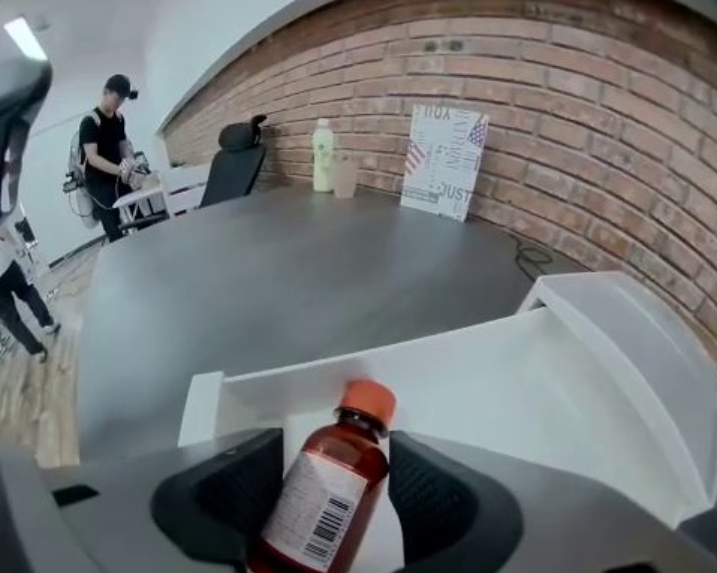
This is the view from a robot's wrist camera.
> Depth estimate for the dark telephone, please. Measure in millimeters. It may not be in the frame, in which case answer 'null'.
null
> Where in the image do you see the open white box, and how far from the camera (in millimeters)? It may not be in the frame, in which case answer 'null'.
(x=357, y=367), 119 mm
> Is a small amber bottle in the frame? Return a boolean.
True
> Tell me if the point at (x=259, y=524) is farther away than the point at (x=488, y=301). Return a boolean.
False
